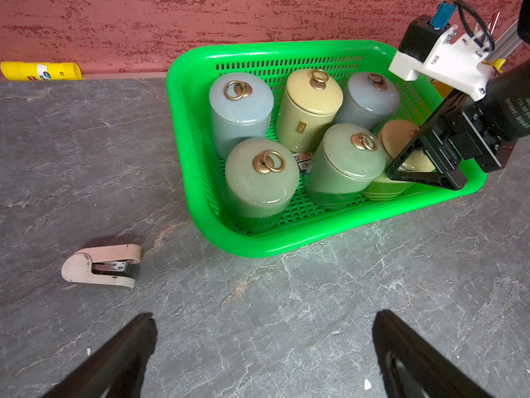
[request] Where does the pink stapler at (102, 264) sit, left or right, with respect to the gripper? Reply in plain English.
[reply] In the photo, the pink stapler at (102, 264) is found to the left of the gripper.
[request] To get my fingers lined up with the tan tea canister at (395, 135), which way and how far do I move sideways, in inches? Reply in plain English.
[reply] With respect to the gripper tips, the lateral displacement of the tan tea canister at (395, 135) is 7 inches right.
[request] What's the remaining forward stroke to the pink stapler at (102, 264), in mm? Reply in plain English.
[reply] The gripper's remaining advance to be level with the pink stapler at (102, 264) is 120 millimeters.
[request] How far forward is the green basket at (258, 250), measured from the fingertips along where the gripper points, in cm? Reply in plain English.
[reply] Along the tool axis, the green basket at (258, 250) sits beyond the tool tip by 9 centimeters.
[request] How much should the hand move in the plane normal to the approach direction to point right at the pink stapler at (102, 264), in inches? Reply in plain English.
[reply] The in-plane displacement from the gripper axis to the pink stapler at (102, 264) amounts to 7 inches left and 3 inches down.
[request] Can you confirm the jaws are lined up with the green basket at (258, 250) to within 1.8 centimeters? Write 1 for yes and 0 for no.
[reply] 0
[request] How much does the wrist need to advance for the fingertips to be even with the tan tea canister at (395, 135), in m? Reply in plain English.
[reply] The gripper's remaining advance to be level with the tan tea canister at (395, 135) is 0.23 meters.
